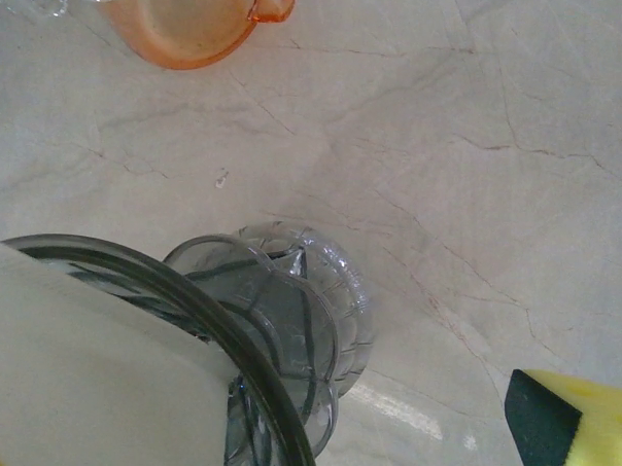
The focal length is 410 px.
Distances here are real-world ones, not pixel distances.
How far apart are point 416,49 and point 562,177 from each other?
10.4cm

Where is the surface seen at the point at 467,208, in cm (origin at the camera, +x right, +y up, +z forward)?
(8.6, 1.4, 22.4)

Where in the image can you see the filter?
(84, 392)

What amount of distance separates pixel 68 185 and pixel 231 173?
0.120m

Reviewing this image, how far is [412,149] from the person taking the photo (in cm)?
22.8

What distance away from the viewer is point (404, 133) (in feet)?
0.751

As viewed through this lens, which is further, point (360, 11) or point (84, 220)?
point (84, 220)

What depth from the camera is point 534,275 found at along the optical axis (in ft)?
0.716

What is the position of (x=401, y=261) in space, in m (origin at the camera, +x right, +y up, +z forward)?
(0.052, -0.017, 0.232)

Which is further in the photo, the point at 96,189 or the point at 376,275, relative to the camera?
the point at 96,189

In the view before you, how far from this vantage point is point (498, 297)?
222 millimetres

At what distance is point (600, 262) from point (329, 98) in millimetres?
172

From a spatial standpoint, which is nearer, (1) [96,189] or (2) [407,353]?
(2) [407,353]

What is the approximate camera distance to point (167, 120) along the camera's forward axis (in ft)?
0.847

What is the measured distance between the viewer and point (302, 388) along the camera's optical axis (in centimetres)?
13.6

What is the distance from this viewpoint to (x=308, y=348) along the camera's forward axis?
138 mm

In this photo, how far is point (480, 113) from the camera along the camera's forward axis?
0.723 feet

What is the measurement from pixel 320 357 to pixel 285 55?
181 millimetres
